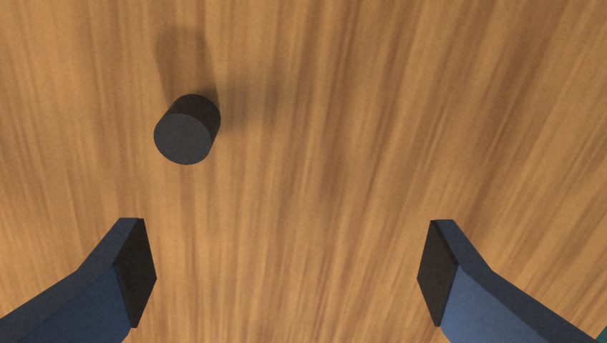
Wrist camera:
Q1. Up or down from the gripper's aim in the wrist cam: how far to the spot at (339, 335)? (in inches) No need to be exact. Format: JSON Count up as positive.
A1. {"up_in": -4}

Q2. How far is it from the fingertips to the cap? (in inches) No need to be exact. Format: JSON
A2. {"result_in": 2}

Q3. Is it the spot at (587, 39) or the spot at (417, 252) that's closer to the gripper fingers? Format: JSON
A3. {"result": "spot at (417, 252)"}

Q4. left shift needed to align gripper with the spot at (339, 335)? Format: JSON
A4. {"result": false}

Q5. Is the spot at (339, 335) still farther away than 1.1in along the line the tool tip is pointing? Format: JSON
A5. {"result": true}

